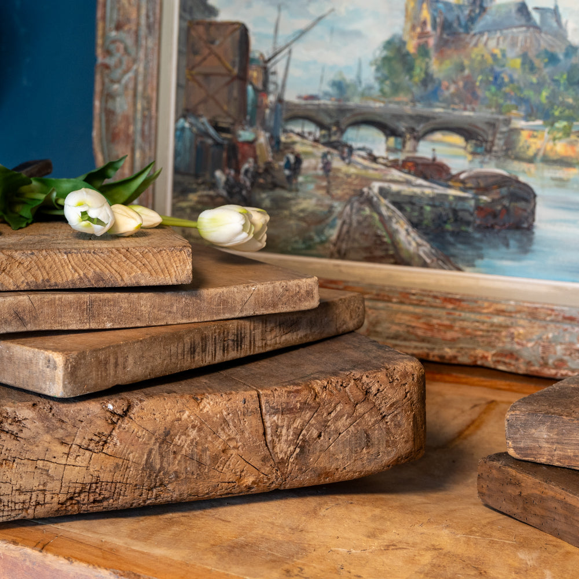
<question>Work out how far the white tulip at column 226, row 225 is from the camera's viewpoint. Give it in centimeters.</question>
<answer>I'd say 87.0 centimeters.</answer>
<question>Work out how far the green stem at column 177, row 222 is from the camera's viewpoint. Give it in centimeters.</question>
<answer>I'd say 93.5 centimeters.</answer>
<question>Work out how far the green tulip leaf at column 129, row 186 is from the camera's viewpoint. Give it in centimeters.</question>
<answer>I'd say 92.4 centimeters.</answer>
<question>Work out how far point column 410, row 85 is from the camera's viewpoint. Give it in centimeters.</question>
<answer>I'd say 113.3 centimeters.</answer>
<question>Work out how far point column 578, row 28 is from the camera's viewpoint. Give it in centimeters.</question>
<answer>I'd say 106.8 centimeters.</answer>
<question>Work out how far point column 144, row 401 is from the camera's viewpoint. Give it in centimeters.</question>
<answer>I'd say 77.9 centimeters.</answer>
